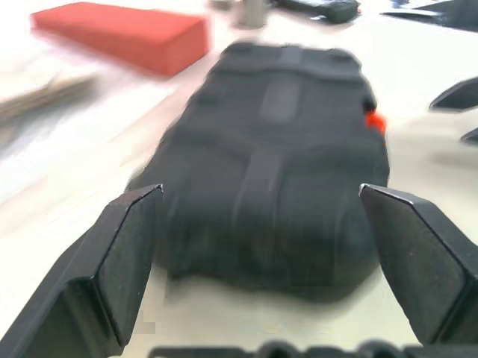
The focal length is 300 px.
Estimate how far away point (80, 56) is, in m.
0.376
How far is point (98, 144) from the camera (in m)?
0.263
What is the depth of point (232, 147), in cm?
17.4
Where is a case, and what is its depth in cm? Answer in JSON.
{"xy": [276, 187], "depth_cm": 14.8}
